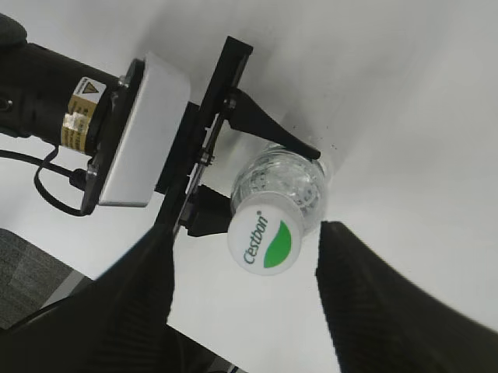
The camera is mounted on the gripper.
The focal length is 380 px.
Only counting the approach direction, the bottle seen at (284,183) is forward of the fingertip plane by 3.8 in.
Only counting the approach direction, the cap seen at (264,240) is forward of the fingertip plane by 1.3 in.
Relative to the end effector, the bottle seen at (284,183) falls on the right.
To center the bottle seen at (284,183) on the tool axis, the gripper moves 0.9 in right and 0.9 in down.
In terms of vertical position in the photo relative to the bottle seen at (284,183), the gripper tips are further down.
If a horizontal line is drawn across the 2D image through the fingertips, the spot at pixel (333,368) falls below it.
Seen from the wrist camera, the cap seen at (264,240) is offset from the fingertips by 0.3 in right.
